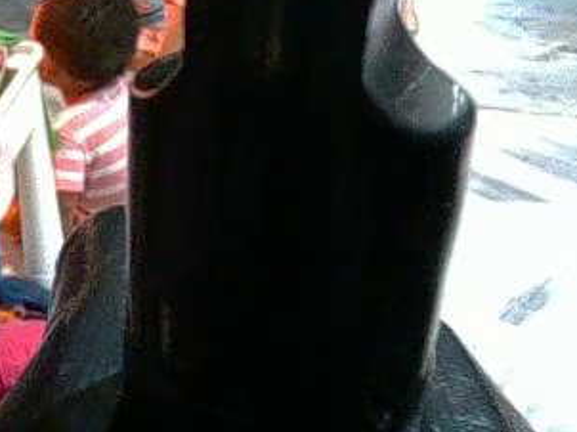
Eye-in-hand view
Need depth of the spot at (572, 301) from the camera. Roughly 122.0 cm.
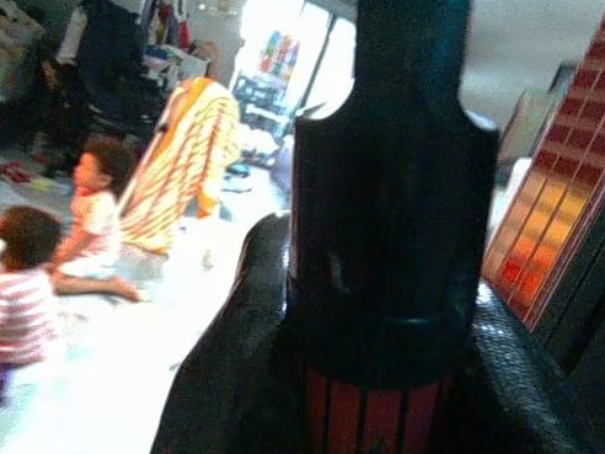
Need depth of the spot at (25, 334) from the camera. Roughly 134.5 cm.
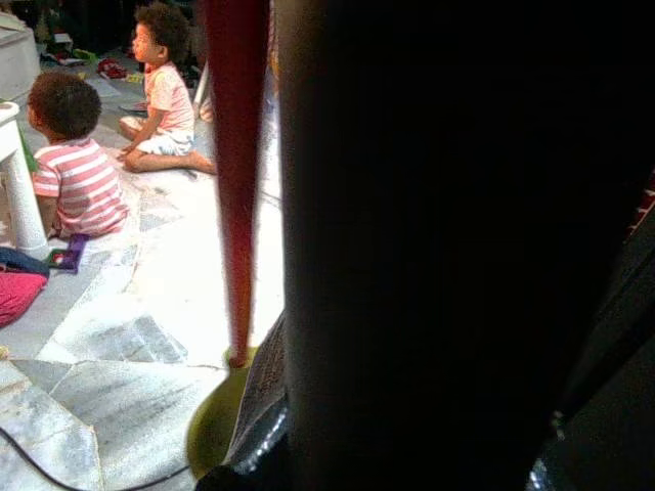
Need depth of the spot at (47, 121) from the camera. Roughly 102.9 cm.
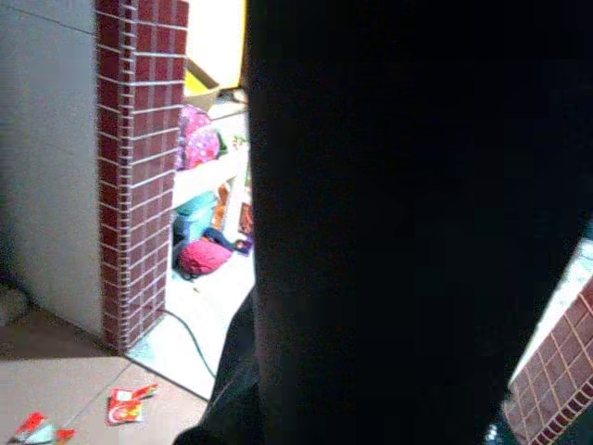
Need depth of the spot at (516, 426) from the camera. Roughly 72.2 cm.
